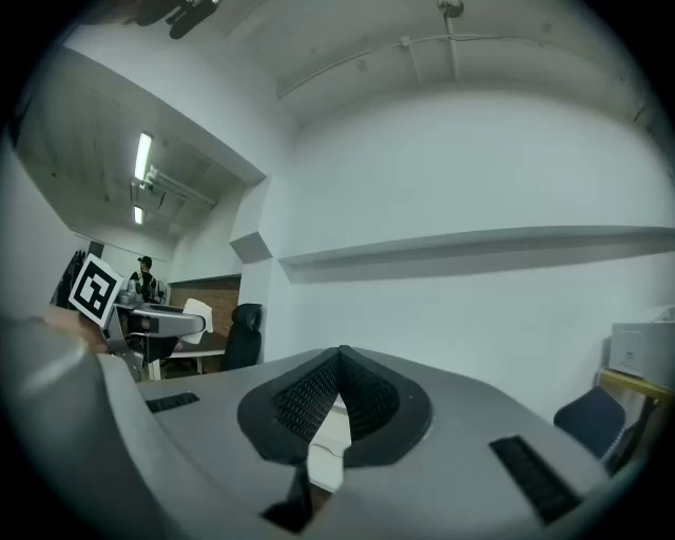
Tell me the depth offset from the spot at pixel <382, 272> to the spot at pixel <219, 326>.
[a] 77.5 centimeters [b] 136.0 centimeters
a
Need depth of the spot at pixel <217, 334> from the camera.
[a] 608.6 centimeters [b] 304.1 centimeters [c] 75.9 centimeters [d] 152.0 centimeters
d
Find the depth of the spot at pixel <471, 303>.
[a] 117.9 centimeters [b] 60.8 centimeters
b
